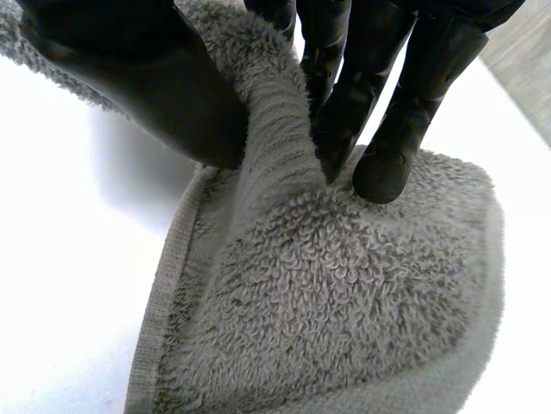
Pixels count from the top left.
Need depth of the point at [541, 279] from the camera. Tell me briefly. Maybe 38.1 cm.
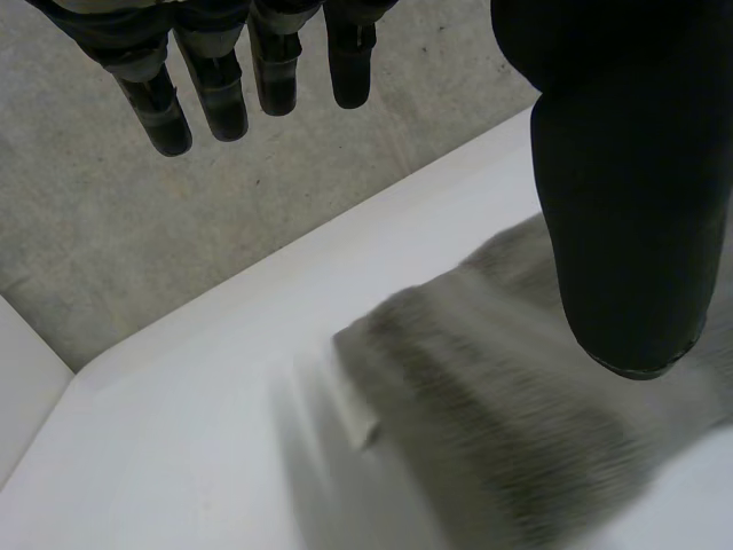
Need depth of the point at [213, 167] from the camera. Tell me briefly. Maybe 61.9 cm.
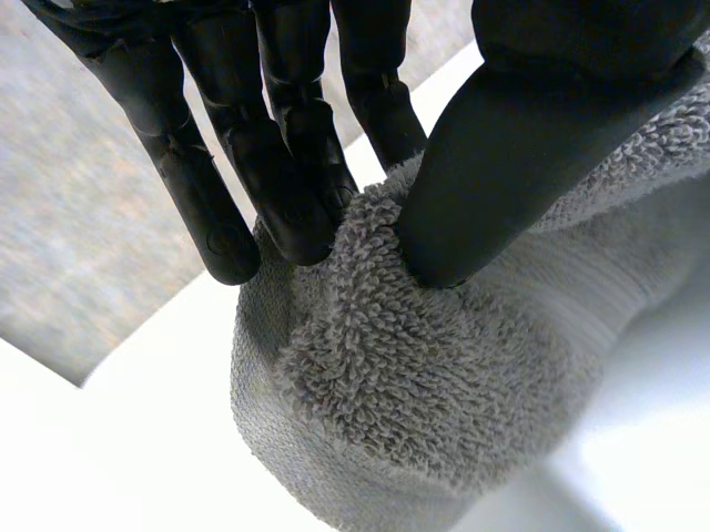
Need depth of the point at [2, 351] from the camera. Tell me briefly. Maybe 59.7 cm.
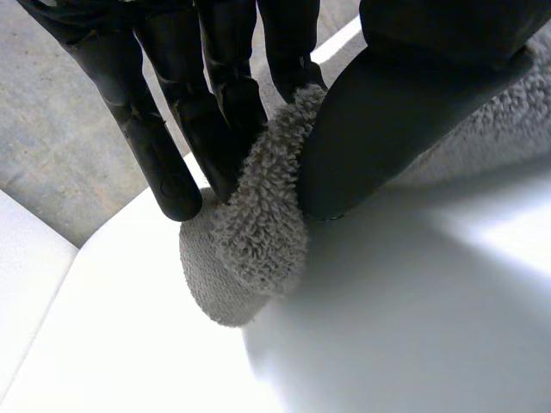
Need depth of the point at [93, 182] from the camera. Tell me briefly. Maybe 54.3 cm.
